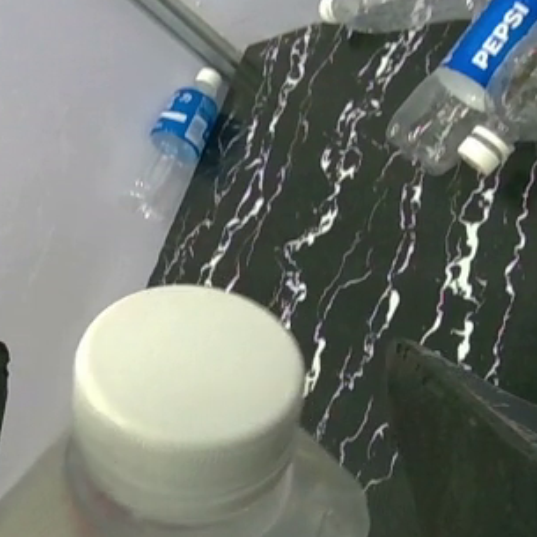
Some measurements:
Q: Assuming the bottle seen at (182, 132) and the white cap seen at (483, 150) were identical in real size, which would cover fewer pixels, the bottle seen at (182, 132) or the white cap seen at (483, 150)?
A: The bottle.
Q: Suppose the white cap seen at (483, 150) leans over sideways onto the bottle seen at (182, 132). Which side of the white cap seen at (483, 150) should be propped, left or right, camera's view?
A: Left.
Q: Which sits closer to the frame's left border: the white cap seen at (483, 150) or the bottle seen at (182, 132)?
A: The bottle.
